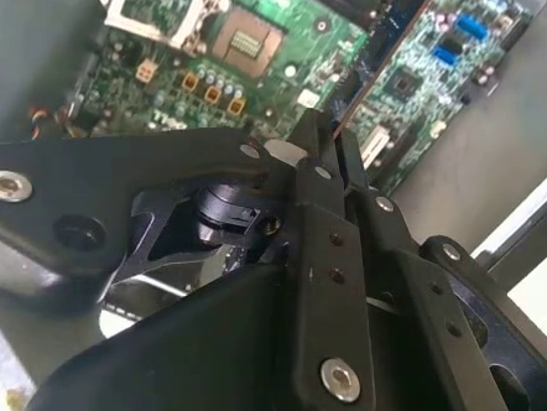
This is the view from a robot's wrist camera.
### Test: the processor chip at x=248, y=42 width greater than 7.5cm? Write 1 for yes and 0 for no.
0

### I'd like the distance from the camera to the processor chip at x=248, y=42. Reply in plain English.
Relative to the camera, the processor chip at x=248, y=42 sits at a depth of 0.341m.

